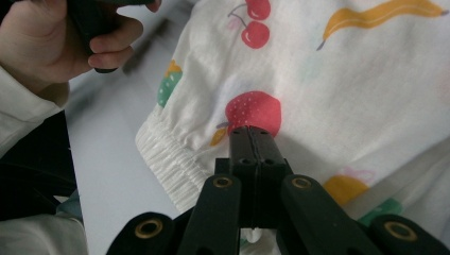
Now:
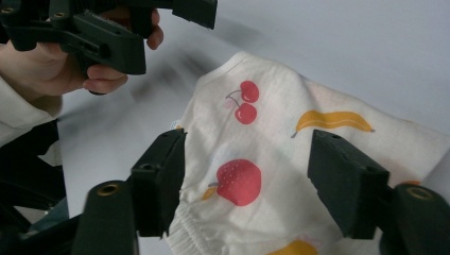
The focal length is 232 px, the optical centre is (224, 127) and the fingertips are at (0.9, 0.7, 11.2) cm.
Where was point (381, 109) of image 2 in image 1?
out of view
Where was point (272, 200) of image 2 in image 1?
[297, 132]
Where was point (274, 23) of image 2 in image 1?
out of view
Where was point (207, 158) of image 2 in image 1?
[212, 95]
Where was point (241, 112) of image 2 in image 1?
[249, 33]
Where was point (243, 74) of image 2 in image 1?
out of view
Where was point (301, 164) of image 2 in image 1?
[335, 77]
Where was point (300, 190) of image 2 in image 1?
[336, 113]
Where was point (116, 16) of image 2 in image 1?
out of view
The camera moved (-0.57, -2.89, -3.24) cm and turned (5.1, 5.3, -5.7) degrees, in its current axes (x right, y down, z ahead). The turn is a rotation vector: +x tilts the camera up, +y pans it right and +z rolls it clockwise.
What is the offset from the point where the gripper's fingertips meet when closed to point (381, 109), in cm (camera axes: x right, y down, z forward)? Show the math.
Same point in image 1: out of view, so can't triangulate
Depth by eye ~ 14.6 cm
Right of the camera = (x - centre x) * depth / focal length = (381 - 224) * 14.6 / 232 = 9.9 cm
Down from the camera = (y - centre y) * depth / focal length = (109 - 127) * 14.6 / 232 = -1.1 cm
From the fingertips = (right, down, depth) - fingertips = (9.9, -1.1, 14.6) - (0.9, 0.7, 11.2) = (9.0, -1.8, 3.4) cm
Between the fingers? no
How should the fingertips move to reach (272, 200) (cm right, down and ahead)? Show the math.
Same point in image 1: (297, 132)
Lens distortion: small
With the camera's turn undone = (297, 132) rotated by (-5.1, -5.3, 5.7) degrees = (273, 158)
Disparity in y = 158 - 200 = -42 px
Pixels from centre = 158 - 127 = 31 px
Depth = (focal length * move down - pixels from centre * move ahead) / disparity = (232 * (-2.89) - 31 * (-3.24)) / (-42) = (-670.48 - (-100.44)) / (-42) = -570.04 / (-42) = 13.6 cm
Right of the camera = (x - centre x) * depth / focal length = (272 - 224) * 13.6 / 232 = 2.8 cm
Down from the camera = (y - centre y) * depth / focal length = (200 - 127) * 13.6 / 232 = 4.3 cm
From the fingertips = (right, down, depth) - fingertips = (2.8, 4.3, 13.6) - (0.9, 0.7, 11.2) = (1.9, 3.6, 2.4) cm
Between the fingers? no
